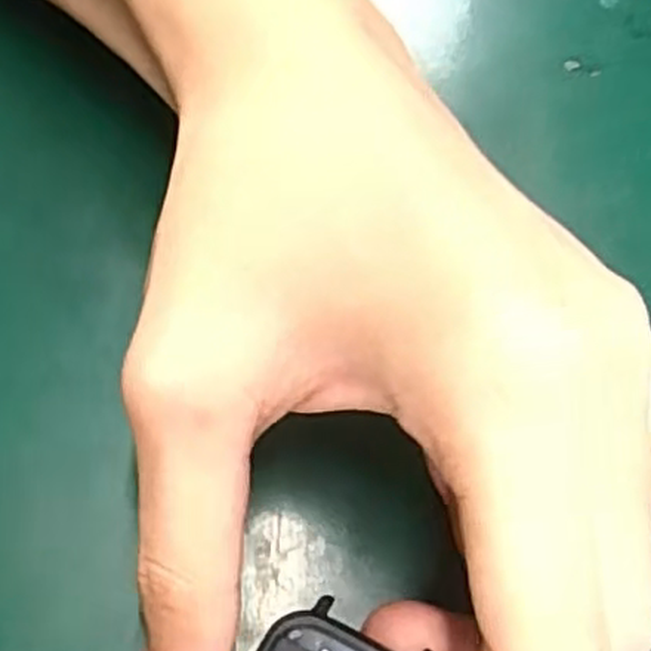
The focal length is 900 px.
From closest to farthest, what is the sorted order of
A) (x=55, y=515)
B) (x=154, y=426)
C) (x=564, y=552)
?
(x=564, y=552)
(x=154, y=426)
(x=55, y=515)

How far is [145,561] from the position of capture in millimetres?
161

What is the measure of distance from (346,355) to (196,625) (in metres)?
0.06

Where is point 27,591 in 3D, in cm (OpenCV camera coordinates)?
(-6.1, 5.4, 17.7)

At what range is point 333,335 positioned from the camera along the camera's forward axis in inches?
6.12

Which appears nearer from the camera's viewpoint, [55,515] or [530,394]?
[530,394]

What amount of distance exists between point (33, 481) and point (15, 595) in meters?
0.02

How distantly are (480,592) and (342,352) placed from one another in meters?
0.05

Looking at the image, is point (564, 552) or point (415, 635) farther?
point (415, 635)

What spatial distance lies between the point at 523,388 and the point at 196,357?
0.188 feet

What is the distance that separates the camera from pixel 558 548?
0.445ft

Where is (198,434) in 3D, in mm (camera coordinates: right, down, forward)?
(-23, 20, 158)

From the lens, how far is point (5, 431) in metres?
0.19

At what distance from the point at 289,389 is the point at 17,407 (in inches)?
2.77

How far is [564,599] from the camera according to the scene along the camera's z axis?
13.6 centimetres

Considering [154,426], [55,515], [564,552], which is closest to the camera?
[564,552]

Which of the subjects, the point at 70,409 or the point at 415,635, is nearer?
the point at 415,635

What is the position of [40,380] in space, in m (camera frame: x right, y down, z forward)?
(-0.064, 0.013, 0.199)

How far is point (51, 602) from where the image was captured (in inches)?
6.96

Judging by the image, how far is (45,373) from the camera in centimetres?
19.9

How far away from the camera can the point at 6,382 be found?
198 mm

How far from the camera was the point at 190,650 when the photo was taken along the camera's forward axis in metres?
0.16

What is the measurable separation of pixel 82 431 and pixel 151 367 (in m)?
0.04
